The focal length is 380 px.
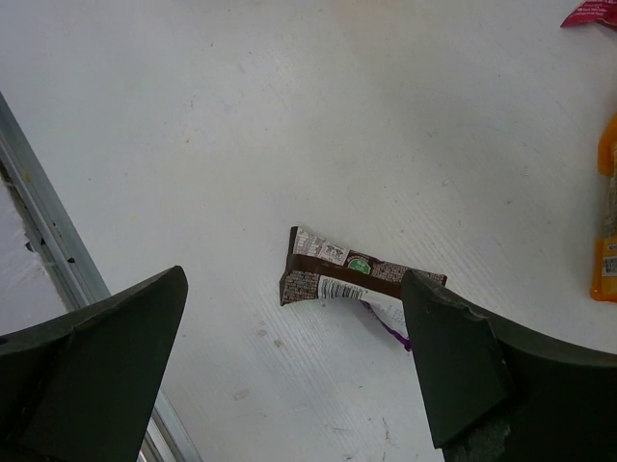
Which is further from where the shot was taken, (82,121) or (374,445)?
(82,121)

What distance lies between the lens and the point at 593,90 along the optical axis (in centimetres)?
27.2

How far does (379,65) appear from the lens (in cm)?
30.4

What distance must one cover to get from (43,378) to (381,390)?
0.251 metres

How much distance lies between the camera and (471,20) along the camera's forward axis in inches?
11.53

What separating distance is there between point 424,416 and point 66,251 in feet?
1.121

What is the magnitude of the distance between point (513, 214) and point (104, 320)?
0.274 meters

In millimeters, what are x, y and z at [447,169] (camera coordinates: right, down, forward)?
(106, -51, 287)

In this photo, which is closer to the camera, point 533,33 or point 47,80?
point 533,33

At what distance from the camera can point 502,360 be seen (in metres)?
0.073

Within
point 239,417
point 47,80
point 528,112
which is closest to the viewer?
point 528,112

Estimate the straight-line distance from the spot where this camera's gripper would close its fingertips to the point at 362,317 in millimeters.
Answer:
155

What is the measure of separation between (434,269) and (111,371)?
23.7 cm

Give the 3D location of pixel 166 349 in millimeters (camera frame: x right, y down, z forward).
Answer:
(-50, 40, 131)

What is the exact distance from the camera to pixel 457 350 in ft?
0.313

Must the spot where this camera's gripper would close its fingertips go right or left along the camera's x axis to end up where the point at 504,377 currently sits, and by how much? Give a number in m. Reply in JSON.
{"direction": "right", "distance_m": 0.044}

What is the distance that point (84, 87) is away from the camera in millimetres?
357

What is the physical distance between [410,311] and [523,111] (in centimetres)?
22.3

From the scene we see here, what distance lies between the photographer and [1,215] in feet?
1.187

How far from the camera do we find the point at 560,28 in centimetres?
28.0

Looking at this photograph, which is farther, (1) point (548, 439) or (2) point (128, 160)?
(2) point (128, 160)

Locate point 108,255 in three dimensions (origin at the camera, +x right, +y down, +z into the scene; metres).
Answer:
(-0.180, 0.017, 0.336)

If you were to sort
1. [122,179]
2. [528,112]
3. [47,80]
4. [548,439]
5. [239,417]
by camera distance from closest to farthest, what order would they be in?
[548,439] → [528,112] → [239,417] → [122,179] → [47,80]

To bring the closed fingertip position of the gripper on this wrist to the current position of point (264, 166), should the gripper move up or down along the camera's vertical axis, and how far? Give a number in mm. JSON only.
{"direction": "up", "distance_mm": 75}

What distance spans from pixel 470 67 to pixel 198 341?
309 mm

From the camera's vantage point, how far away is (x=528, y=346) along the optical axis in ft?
0.247

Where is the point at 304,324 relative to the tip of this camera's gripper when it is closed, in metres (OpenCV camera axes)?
(0.003, 0.053, 0.148)
